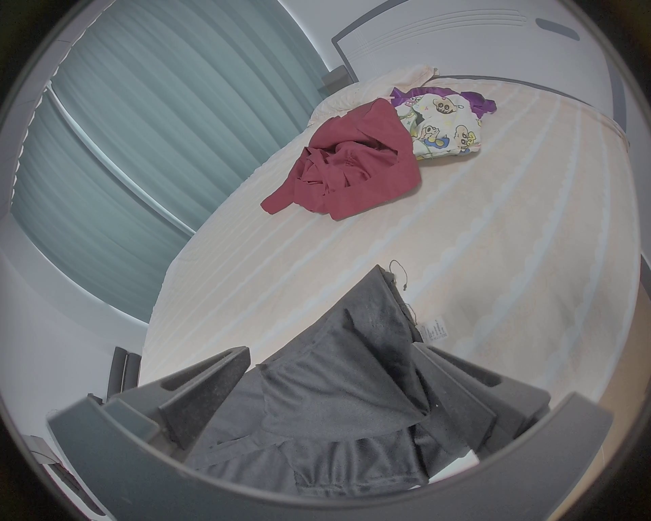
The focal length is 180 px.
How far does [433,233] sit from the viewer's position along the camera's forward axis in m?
0.191

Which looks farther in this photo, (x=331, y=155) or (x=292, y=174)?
(x=292, y=174)

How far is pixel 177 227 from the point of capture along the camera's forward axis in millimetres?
1253

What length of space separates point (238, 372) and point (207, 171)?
5.179 feet

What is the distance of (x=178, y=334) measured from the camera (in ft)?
1.373

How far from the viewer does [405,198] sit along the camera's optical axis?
0.241 metres

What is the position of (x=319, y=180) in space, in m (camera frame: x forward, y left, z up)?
(0.310, 0.011, 0.150)

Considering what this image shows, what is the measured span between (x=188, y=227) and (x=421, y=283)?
1764 mm

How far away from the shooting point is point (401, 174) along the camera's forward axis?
0.219m

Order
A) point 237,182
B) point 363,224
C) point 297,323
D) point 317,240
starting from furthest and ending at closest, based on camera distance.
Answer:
point 237,182, point 317,240, point 363,224, point 297,323

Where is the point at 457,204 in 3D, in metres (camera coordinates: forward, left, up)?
(0.190, -0.172, 0.073)

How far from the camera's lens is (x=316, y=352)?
166 millimetres

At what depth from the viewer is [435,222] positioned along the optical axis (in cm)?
19.6

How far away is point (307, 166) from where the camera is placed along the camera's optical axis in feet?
1.140

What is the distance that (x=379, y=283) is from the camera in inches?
7.07

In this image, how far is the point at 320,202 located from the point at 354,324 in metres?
0.224

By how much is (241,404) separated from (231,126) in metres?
1.576

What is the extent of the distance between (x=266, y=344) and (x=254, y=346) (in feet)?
0.092

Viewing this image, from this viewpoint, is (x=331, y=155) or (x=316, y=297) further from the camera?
(x=331, y=155)

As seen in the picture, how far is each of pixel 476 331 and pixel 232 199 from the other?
1.131m

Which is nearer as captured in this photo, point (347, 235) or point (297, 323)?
point (297, 323)

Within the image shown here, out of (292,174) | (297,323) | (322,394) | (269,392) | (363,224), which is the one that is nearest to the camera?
(322,394)

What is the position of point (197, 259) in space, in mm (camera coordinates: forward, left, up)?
(681, 573, 7)
